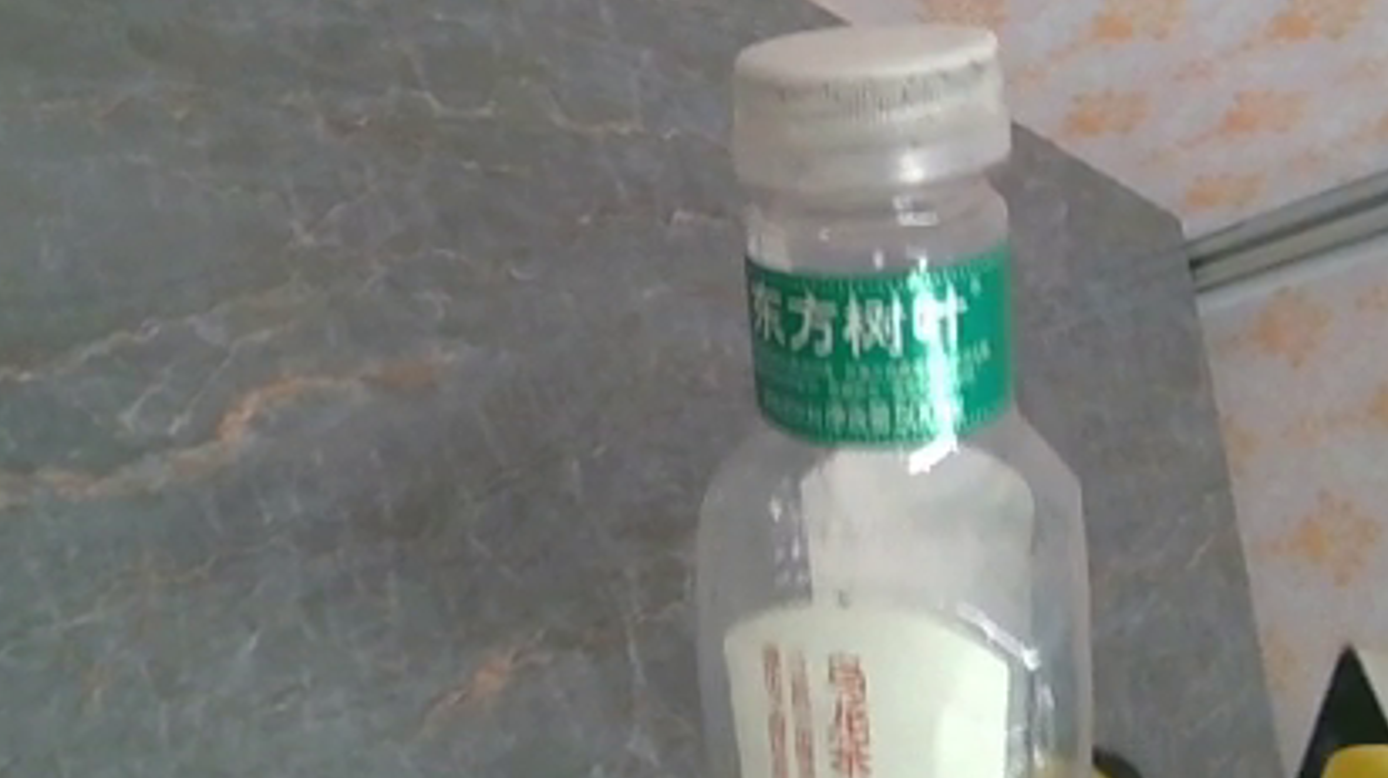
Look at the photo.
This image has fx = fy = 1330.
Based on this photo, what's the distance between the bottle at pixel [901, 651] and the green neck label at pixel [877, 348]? 4.5 centimeters
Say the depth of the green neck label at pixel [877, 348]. 19.1 centimeters
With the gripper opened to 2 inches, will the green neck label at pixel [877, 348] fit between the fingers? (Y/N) Y
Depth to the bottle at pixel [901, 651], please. 19.4 centimeters
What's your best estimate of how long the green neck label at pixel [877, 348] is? 3.8 centimeters
